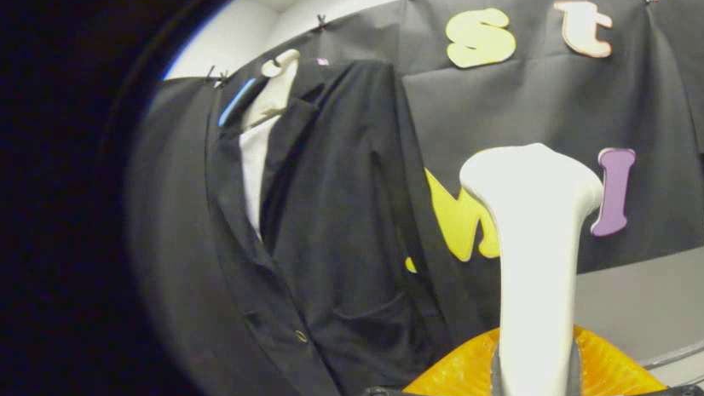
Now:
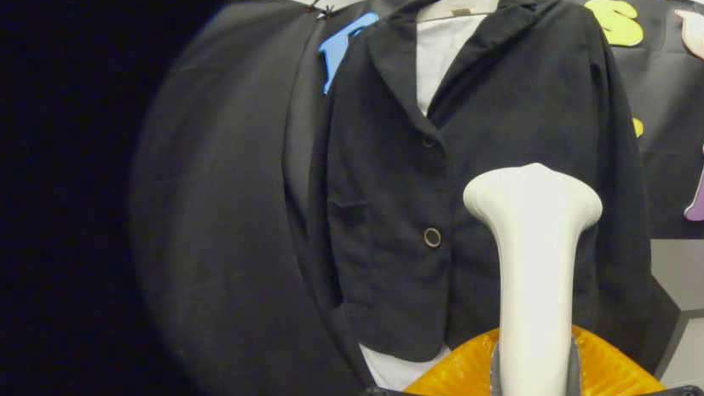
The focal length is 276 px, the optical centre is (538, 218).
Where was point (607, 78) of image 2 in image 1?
[392, 155]
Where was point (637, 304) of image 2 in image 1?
hidden
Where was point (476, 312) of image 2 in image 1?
[354, 385]
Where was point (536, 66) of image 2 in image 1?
[318, 169]
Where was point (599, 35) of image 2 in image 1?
[388, 95]
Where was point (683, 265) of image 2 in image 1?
hidden
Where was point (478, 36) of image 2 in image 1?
[272, 152]
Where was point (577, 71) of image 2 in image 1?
[353, 163]
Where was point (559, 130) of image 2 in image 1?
[346, 239]
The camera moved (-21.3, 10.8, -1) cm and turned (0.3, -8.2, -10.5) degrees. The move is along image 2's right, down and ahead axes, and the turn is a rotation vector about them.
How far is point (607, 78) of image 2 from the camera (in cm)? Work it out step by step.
Match in image 1: (392, 155)
Lens distortion: too large to triangulate
Depth by eye ≈ 32.8 cm
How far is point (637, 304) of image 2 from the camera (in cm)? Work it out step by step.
Match in image 1: hidden, so can't triangulate
Depth by eye ≈ 33.4 cm
